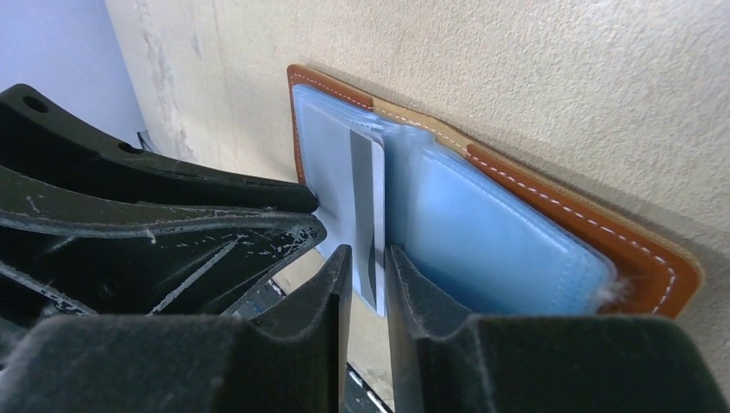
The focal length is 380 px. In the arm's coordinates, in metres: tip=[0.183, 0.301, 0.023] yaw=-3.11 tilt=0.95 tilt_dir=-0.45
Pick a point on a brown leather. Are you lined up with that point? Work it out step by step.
Brown leather: at (660, 268)
Spot straight below the gripper: (372, 248)
Offset right in the picture ~ 0.087 m
Offset up in the picture ~ 0.039 m, ignoring height (the point only appears below the landing spot because of the viewpoint)
Picture right, in the arm's axes = (cos(yaw), sin(yaw)) = (cos(-3.11), sin(-3.11)) = (-1.000, -0.032)
Picture up, in the arm's axes = (-sin(yaw), cos(yaw)) = (0.032, -1.000)
Move = offset right * picture right + offset up * picture up = 0.087 * (-1.000, -0.032) + 0.039 * (0.032, -1.000) = (-0.086, -0.042) m
New position = tip + move = (0.183, 0.301) + (-0.086, -0.042) = (0.097, 0.259) m
Length of the move = sqrt((-0.086)**2 + (-0.042)**2) = 0.096 m
Lined up (within 0.02 m)? 0.096 >= 0.02, so no
